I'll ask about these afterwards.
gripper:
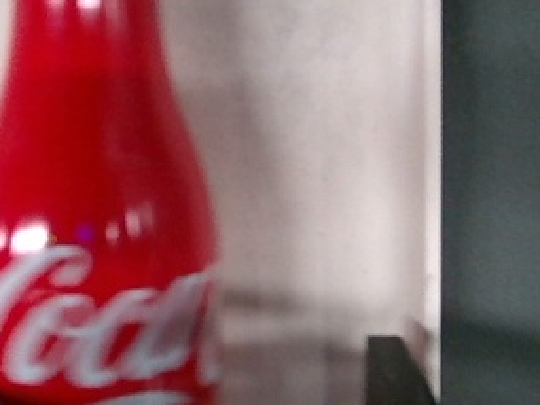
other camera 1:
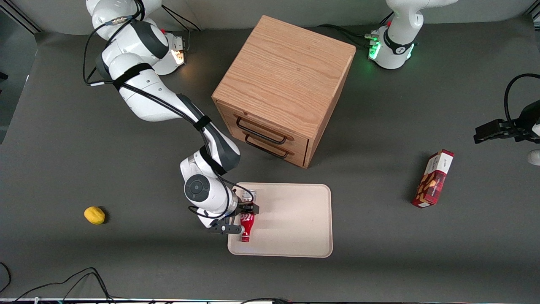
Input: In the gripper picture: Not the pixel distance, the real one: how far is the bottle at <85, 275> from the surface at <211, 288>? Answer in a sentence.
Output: The distance is about 1.1 in.
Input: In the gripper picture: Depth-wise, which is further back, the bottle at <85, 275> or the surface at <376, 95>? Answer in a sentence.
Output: The surface at <376, 95>, it's more distant.
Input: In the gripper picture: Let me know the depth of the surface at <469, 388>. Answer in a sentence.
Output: It's 7.4 in away.
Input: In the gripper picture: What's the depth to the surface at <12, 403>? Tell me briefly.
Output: 5.4 in from the camera.
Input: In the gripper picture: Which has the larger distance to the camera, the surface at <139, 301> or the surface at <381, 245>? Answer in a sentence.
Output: It would be the surface at <381, 245>.
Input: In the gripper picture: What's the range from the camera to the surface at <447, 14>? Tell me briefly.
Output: 6.7 in from the camera.
